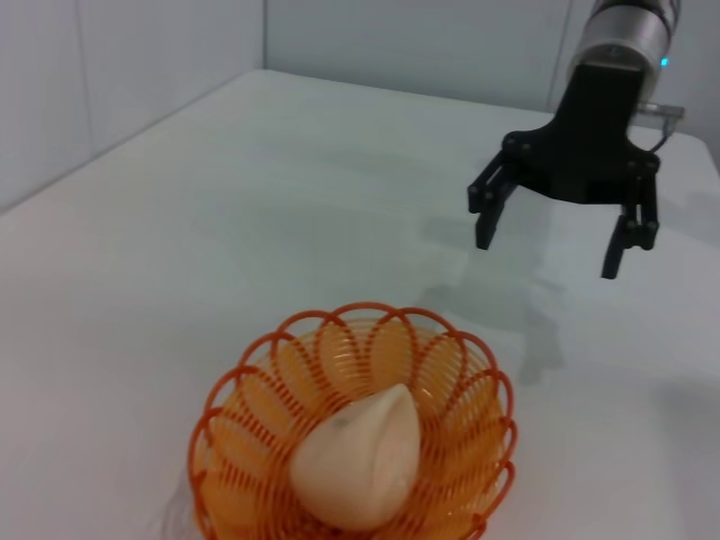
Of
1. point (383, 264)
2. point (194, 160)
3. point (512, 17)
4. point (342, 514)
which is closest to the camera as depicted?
point (342, 514)

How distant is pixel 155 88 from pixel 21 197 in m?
0.21

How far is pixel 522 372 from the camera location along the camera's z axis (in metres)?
0.43

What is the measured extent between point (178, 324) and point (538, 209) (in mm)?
362

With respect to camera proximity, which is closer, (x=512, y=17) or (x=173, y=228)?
(x=173, y=228)

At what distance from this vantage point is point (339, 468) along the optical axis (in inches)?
11.51

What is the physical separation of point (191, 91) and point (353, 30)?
0.25m

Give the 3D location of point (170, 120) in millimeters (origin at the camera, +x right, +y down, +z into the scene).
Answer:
(-198, -166, 751)

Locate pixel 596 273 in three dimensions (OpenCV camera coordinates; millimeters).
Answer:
(195, 1, 551)

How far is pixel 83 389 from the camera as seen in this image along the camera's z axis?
15.26 inches

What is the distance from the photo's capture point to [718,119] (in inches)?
34.02

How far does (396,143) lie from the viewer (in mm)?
761

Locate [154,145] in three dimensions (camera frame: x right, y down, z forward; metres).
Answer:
(-0.198, -0.128, 0.689)

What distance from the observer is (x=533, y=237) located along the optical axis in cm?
59.6

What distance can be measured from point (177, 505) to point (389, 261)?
10.47 inches

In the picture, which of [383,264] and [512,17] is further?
[512,17]

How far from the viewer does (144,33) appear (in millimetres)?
681

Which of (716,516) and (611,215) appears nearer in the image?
(716,516)

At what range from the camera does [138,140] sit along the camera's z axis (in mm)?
700

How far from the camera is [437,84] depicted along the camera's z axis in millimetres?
930

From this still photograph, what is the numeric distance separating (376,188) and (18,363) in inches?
14.07

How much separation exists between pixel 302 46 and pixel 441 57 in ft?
0.63

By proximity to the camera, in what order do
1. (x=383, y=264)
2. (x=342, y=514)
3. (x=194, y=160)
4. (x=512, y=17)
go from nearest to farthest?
(x=342, y=514), (x=383, y=264), (x=194, y=160), (x=512, y=17)
